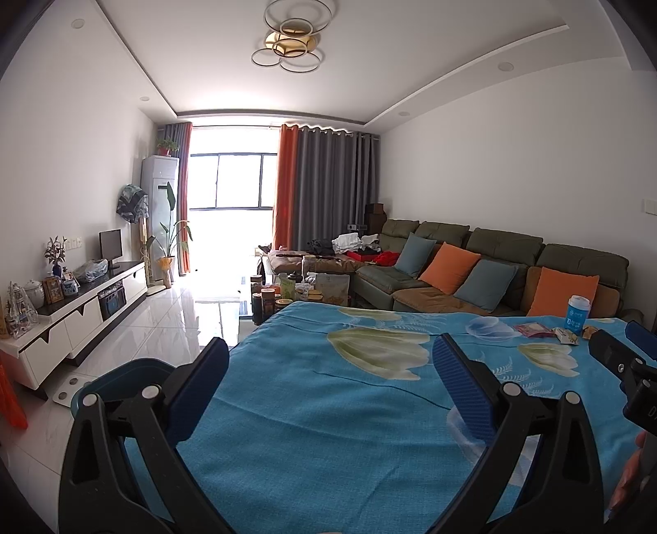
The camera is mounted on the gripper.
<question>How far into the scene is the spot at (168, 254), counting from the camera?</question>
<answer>Estimated at 9.3ft.</answer>
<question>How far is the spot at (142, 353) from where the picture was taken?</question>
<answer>About 4.3ft from the camera.</answer>
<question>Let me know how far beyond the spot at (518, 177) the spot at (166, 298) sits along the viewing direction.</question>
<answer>Roughly 2.9ft farther from the camera.</answer>
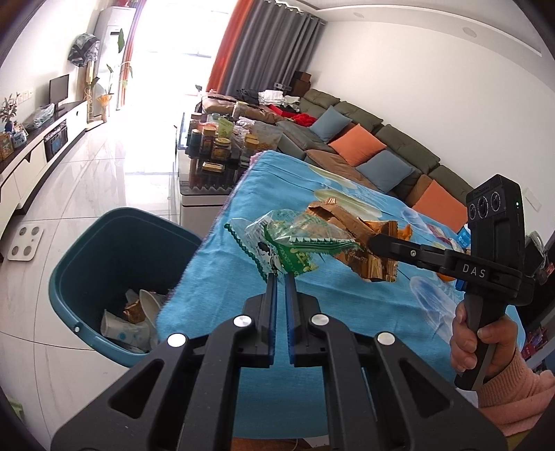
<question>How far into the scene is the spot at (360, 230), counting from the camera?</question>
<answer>Estimated at 0.6ft.</answer>
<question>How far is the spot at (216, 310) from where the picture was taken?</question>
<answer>About 0.5ft from the camera.</answer>
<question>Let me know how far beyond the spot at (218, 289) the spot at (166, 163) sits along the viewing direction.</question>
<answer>Roughly 4.9ft farther from the camera.</answer>
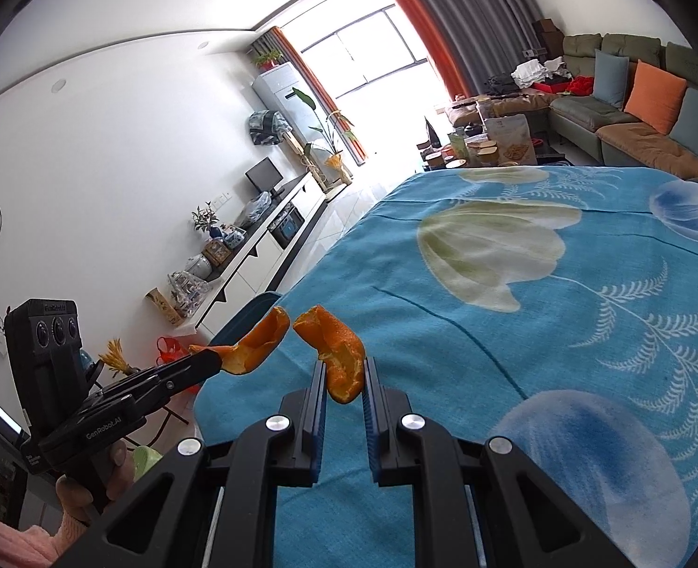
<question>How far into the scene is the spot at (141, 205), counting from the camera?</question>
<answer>Estimated at 5.2ft.</answer>
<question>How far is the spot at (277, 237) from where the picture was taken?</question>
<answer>About 7.3ft from the camera.</answer>
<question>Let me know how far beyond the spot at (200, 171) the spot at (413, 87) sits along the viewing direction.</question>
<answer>Roughly 3.3ft farther from the camera.</answer>
